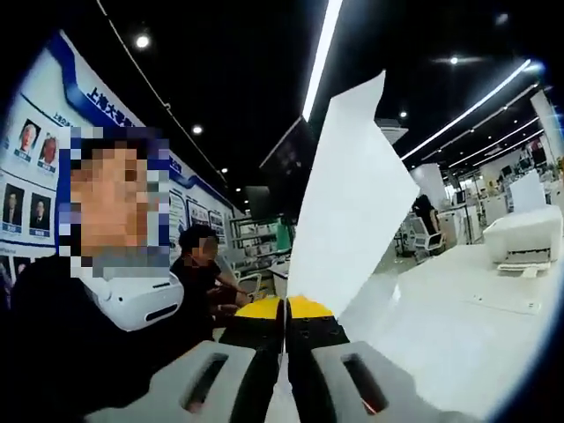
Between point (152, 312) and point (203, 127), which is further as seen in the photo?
point (203, 127)

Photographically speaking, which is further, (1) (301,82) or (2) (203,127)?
(2) (203,127)

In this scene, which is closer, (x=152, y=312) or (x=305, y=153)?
(x=152, y=312)

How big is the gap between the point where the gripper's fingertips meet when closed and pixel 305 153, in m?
0.827

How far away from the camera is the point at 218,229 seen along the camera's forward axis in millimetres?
4028

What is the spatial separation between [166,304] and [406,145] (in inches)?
200.74

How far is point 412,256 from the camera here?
10.781 ft

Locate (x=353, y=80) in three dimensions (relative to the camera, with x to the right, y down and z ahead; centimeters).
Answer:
(95.2, -178.7, 187.7)

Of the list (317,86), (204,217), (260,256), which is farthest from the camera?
(260,256)

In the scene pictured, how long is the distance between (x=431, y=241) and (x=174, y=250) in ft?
11.838

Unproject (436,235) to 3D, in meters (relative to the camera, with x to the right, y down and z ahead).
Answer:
(2.365, 0.337, 2.109)

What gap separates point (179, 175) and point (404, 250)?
4.808 m

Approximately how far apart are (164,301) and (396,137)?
387.9cm

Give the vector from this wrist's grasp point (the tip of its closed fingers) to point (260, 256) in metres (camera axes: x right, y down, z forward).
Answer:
(-0.581, 1.042, 4.487)

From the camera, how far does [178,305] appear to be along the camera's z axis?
0.247 m

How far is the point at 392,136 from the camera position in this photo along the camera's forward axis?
9.253 ft

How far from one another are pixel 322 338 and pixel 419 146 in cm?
527.8

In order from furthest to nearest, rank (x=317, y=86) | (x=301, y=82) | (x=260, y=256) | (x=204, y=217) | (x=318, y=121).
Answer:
(x=260, y=256), (x=204, y=217), (x=318, y=121), (x=301, y=82), (x=317, y=86)

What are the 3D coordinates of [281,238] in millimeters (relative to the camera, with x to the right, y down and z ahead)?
(-11, 228, 1713)

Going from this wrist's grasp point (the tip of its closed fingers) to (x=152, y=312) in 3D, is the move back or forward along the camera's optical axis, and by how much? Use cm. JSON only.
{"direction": "forward", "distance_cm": 5.3}

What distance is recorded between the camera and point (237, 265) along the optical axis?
4.174 meters

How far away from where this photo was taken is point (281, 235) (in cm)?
172.0

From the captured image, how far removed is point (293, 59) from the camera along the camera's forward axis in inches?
60.45

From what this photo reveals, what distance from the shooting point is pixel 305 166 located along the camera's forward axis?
2.974ft

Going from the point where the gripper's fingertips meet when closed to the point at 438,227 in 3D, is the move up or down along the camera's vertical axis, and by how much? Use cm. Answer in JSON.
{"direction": "down", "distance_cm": 16.4}

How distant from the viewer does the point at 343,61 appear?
1548mm

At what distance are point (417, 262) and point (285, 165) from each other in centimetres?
342.3
